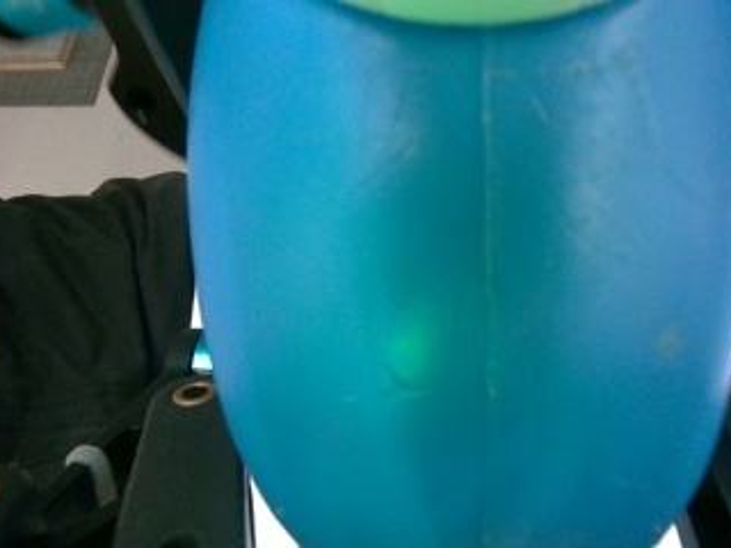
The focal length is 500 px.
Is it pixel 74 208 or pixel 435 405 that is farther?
pixel 74 208

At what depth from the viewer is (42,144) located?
1257mm

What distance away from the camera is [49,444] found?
1.008 feet

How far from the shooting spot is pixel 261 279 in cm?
5.3

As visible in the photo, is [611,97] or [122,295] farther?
[122,295]

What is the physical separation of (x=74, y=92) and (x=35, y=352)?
1.252 meters

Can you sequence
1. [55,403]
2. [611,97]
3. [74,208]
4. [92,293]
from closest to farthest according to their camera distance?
[611,97] < [55,403] < [92,293] < [74,208]

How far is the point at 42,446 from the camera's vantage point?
0.307m

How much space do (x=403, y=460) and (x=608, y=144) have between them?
38mm

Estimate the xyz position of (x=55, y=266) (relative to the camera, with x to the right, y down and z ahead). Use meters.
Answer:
(-0.218, -0.006, 0.358)

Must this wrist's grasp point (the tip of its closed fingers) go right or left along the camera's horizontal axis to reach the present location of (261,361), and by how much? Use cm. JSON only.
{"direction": "left", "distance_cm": 2.5}

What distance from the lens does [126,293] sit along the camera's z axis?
0.368 metres

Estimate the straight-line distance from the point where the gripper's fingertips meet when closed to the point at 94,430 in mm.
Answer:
286

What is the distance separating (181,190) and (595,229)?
16.36 inches

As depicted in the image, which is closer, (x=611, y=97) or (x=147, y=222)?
(x=611, y=97)

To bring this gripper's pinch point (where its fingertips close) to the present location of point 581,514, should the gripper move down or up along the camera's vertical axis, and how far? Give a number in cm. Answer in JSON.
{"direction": "down", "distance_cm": 2.0}

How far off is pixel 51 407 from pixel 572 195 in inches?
14.13

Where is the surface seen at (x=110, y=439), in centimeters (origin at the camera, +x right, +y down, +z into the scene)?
(-3.7, 2.4, 7.3)

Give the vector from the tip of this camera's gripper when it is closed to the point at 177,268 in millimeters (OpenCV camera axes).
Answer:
(-156, -11, 271)

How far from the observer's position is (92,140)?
1249mm

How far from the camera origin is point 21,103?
1323 mm

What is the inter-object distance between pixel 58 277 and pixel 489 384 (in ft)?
1.249

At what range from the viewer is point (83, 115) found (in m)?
1.284

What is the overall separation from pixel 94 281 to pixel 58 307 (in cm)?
2.9

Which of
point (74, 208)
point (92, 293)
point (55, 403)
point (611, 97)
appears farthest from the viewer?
point (74, 208)

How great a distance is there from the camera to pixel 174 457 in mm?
64

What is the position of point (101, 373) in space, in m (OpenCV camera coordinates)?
(-0.175, 0.066, 0.336)
